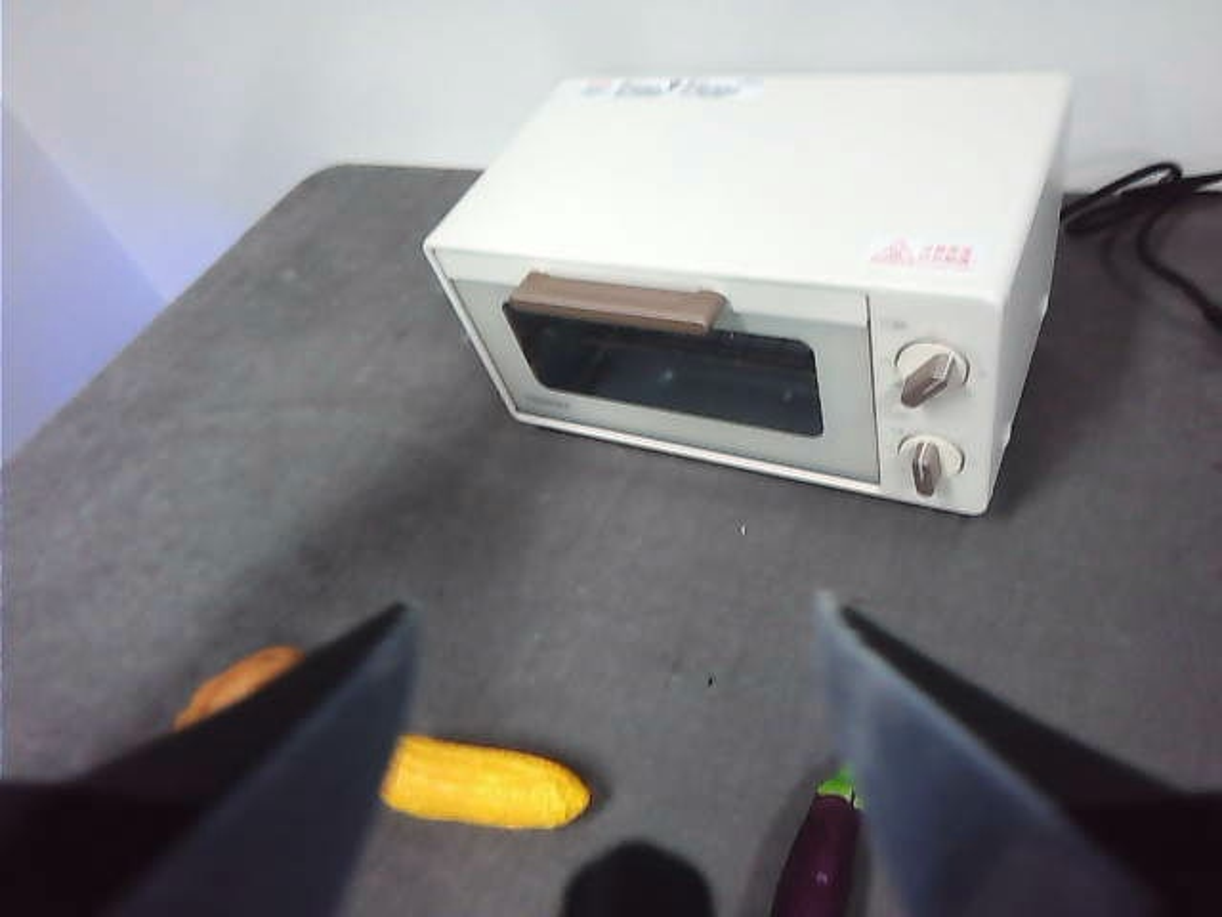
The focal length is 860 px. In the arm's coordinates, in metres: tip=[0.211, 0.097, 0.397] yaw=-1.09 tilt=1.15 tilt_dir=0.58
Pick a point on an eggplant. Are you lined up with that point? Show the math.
Eggplant: pixel (825, 853)
Going straight down, the gripper lands: below the picture
Error right in the picture ≈ 0.035 m
Error up in the picture ≈ 0.096 m
Picture right, in the arm's axes = (cos(yaw), sin(yaw)) = (cos(-1.09), sin(-1.09)) = (0.462, -0.887)
Picture up, in the arm's axes = (-sin(yaw), cos(yaw)) = (0.887, 0.462)
Move = error right × picture right + error up × picture up = 0.035 × (0.462, -0.887) + 0.096 × (0.887, 0.462) = (0.101, 0.013) m
Target = tip + move = (0.211, 0.097) + (0.101, 0.013) = (0.312, 0.110) m
Length of the move = √(0.101² + 0.013²) = 0.102 m
Lined up (within 0.02 m)? 0.102 ≥ 0.02, so no
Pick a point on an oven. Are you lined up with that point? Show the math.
Oven: pixel (764, 287)
Going straight down, the gripper lands: below the picture
Error right in the picture ≈ 0.040 m
Error up in the picture ≈ 0.322 m
Picture right, in the arm's axes = (cos(yaw), sin(yaw)) = (cos(-1.09), sin(-1.09)) = (0.462, -0.887)
Picture up, in the arm's axes = (-sin(yaw), cos(yaw)) = (0.887, 0.462)
Move = error right × picture right + error up × picture up = 0.040 × (0.462, -0.887) + 0.322 × (0.887, 0.462) = (0.304, 0.113) m
Target = tip + move = (0.211, 0.097) + (0.304, 0.113) = (0.515, 0.210) m
Length of the move = √(0.304² + 0.113²) = 0.324 m
Lined up (within 0.02 m)? 0.324 ≥ 0.02, so no
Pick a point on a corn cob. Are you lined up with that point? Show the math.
Corn cob: pixel (482, 784)
Going straight down, the gripper lands: below the picture
Error right in the picture ≈ -0.151 m
Error up in the picture ≈ 0.142 m
Picture right, in the arm's axes = (cos(yaw), sin(yaw)) = (cos(-1.09), sin(-1.09)) = (0.462, -0.887)
Picture up, in the arm's axes = (-sin(yaw), cos(yaw)) = (0.887, 0.462)
Move = error right × picture right + error up × picture up = -0.151 × (0.462, -0.887) + 0.142 × (0.887, 0.462) = (0.056, 0.200) m
Target = tip + move = (0.211, 0.097) + (0.056, 0.200) = (0.267, 0.297) m
Length of the move = √(0.056² + 0.200²) = 0.208 m
Lined up (within 0.02 m)? 0.208 ≥ 0.02, so no
